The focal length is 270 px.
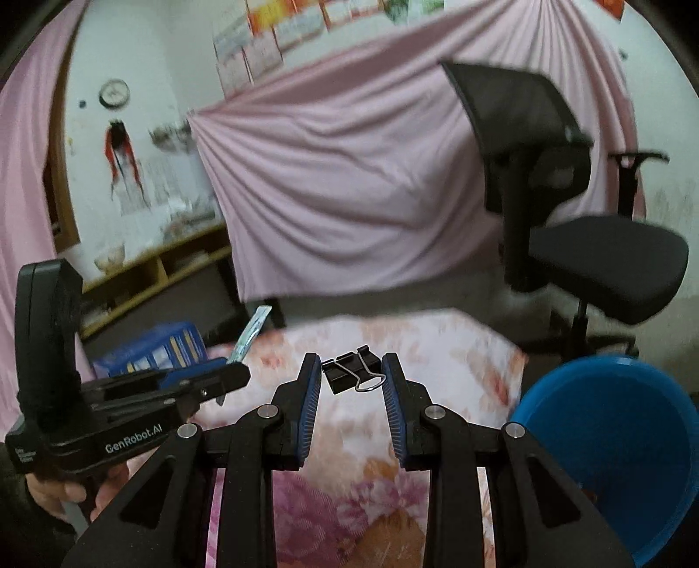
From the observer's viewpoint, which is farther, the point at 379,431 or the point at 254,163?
the point at 254,163

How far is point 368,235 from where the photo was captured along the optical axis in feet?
3.45

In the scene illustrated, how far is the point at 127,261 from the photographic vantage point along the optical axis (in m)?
0.83

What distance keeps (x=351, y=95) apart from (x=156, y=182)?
113.0cm

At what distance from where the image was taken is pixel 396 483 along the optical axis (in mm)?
146

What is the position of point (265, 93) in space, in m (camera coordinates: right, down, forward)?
(-0.361, -0.884, 0.920)

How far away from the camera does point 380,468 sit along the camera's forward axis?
0.16m

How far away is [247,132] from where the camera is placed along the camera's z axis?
1036 mm

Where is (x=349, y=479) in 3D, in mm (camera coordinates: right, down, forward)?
(2, 135, 160)

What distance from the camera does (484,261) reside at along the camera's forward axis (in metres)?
0.94

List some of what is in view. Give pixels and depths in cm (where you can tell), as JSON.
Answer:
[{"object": "blue bin", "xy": [611, 454]}, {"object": "binder clip", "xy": [349, 371], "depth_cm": 12.2}]

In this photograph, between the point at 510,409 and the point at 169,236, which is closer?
the point at 510,409

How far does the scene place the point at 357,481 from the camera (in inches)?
6.14

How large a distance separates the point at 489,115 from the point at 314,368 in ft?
2.18

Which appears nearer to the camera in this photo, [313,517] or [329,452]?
[313,517]

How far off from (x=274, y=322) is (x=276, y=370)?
1.25 meters

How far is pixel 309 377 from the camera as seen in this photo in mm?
102

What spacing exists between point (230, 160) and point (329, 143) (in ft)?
1.70
